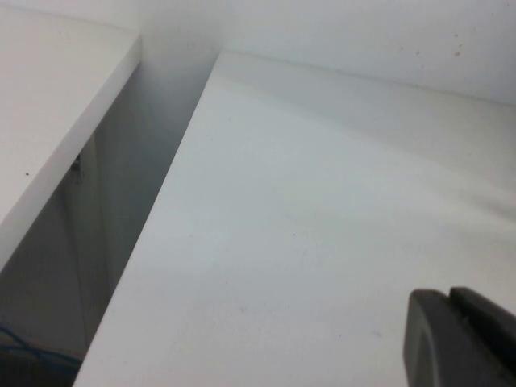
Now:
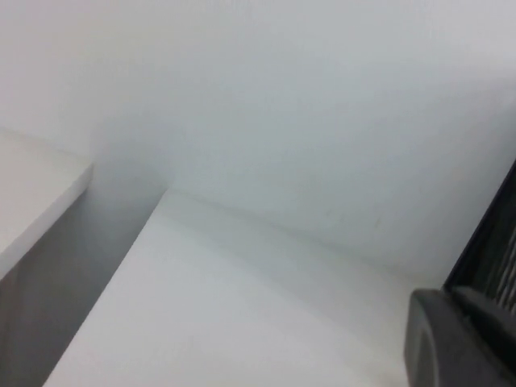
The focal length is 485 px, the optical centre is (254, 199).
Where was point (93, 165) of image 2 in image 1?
[143, 35]
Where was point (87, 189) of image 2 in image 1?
[141, 62]
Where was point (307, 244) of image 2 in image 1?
[376, 93]
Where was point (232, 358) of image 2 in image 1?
[306, 210]
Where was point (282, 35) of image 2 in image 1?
out of view
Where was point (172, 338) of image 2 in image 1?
[245, 196]
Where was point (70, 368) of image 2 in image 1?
[153, 228]
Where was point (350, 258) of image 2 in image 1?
[424, 103]
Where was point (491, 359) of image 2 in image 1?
on the gripper
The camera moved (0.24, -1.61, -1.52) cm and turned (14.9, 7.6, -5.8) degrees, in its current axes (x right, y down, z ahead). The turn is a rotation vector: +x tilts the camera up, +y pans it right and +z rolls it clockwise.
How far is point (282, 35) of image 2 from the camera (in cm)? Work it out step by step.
Match in image 1: out of view, so can't triangulate
Estimated depth ~ 53.1 cm
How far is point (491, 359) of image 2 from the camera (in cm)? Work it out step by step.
Match in image 1: it moves with the camera, so can't triangulate
Estimated depth ~ 8.1 cm
